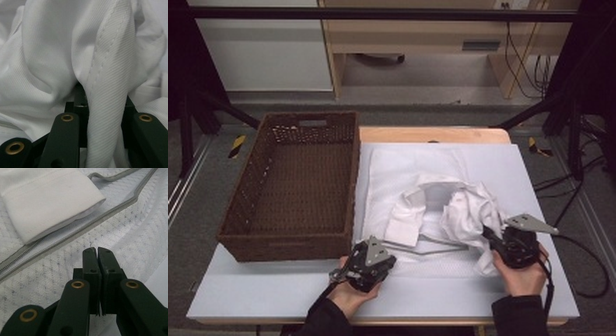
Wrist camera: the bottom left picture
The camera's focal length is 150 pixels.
Operator: Let me know whether the grey zipper at 36,255 is farther from the camera than 30 centimeters.
Robot: no
Operator: Need depth of point 7,183 from the camera. I need it in centimetres.
Robot: 13.9 centimeters
Operator: Quick one: depth of point 54,269? I need it in centimetres.
Robot: 11.1 centimeters
Operator: From where the camera stands, is point 69,314 or point 66,255 closer?
Robot: point 69,314
Operator: How far apart are the grey zipper at 36,255 and point 54,269 in real space, point to point? I need it in centimetres.
Robot: 2.0 centimeters
Operator: If I'm looking through this camera, how far away is point 162,180? I need it in centimetres.
Robot: 16.1 centimeters
